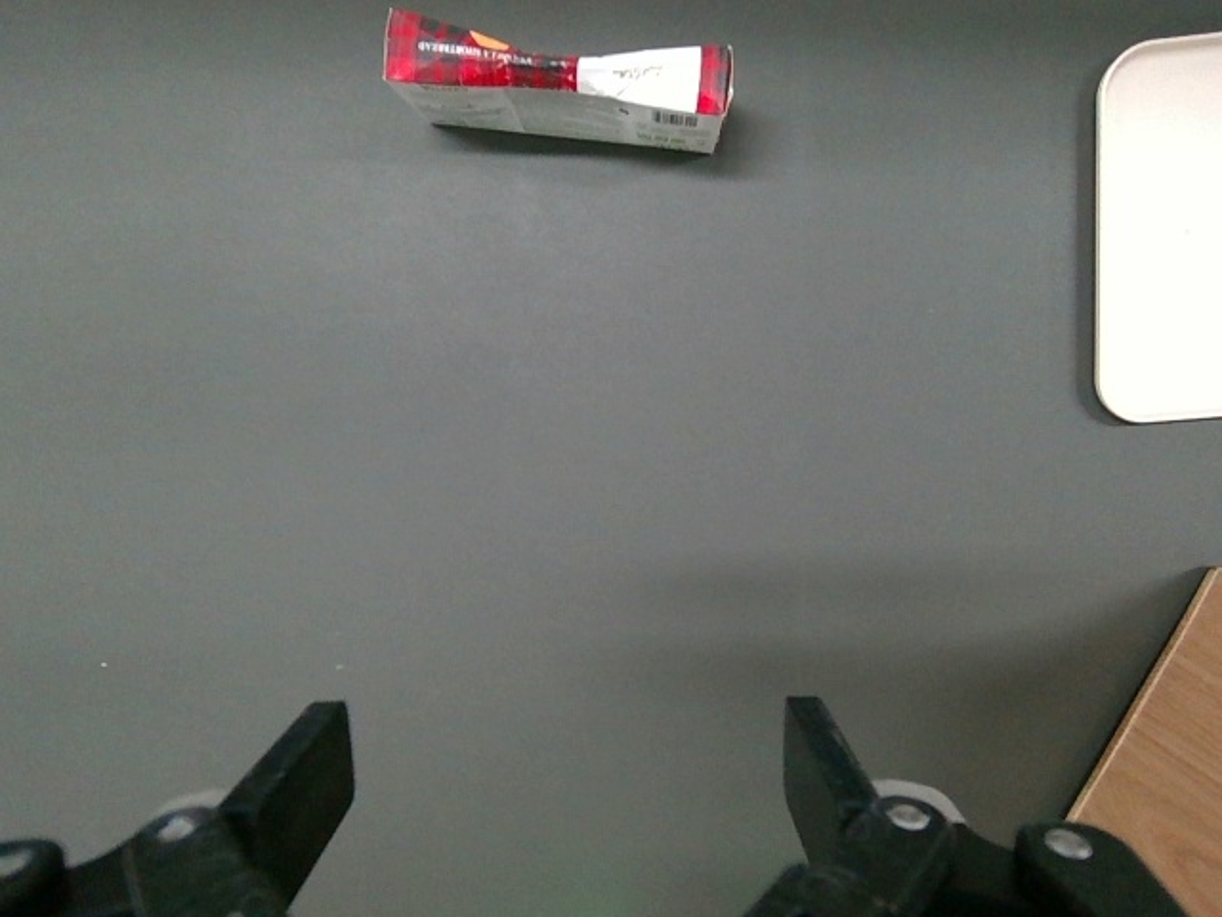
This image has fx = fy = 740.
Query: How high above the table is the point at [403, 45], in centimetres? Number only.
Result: 11.7
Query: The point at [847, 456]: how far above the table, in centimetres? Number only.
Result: 0.0
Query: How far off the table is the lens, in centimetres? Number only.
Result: 56.3
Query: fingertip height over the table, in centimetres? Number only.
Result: 41.0
